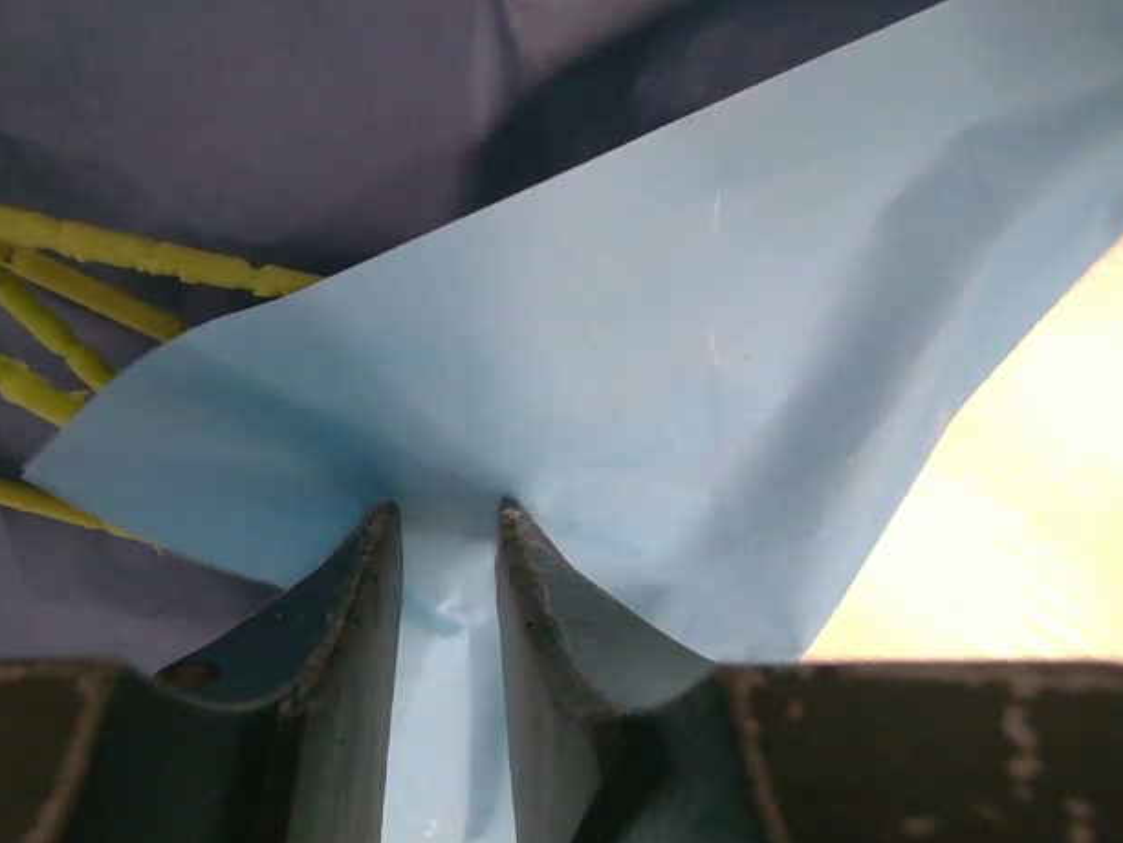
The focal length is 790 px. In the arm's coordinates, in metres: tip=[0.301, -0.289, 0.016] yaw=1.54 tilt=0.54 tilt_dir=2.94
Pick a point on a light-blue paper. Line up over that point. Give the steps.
Light-blue paper: at (680, 349)
Going straight down, the gripper lands at: (445, 517)
Offset right in the image ≈ 0.043 m
Offset up in the image ≈ 0.032 m
Image right, in the arm's axes = (cos(yaw), sin(yaw)) = (cos(1.54), sin(1.54)) = (0.031, 1.000)
Image up, in the arm's axes = (-sin(yaw), cos(yaw)) = (-1.000, 0.031)
Move = offset right * image right + offset up * image up = 0.043 * (0.031, 1.000) + 0.032 * (-1.000, 0.031) = (-0.031, 0.044) m
Goal = tip + move = (0.301, -0.289) + (-0.031, 0.044) = (0.270, -0.245) m
Length of the move = sqrt((-0.031)^2 + 0.044^2) = 0.054 m
Lined up already (within 0.02 m)? 0.054 >= 0.02, so no
